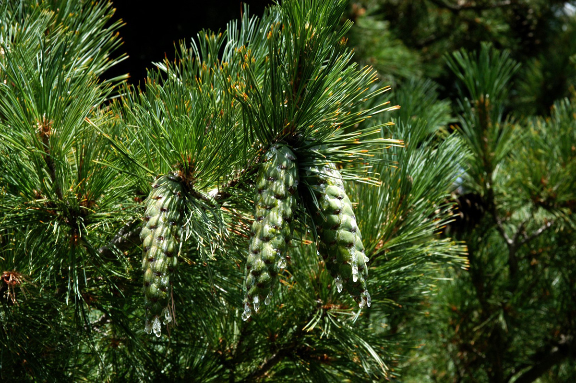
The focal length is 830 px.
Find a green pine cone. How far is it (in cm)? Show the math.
Position in the image: (271, 224)
Edge pixels: (245, 319), (285, 146)
Size in the image = sqrt((285 - 245)**2 + (319 - 146)**2) = 178 px
Actual size ~ 14.3 cm
Distance from the camera = focal length * actual size / size in the image = 830 * 14.3 / 178 = 66.7 cm
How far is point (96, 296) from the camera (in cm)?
88.7
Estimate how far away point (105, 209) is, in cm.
79.7
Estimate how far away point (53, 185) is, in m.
0.776
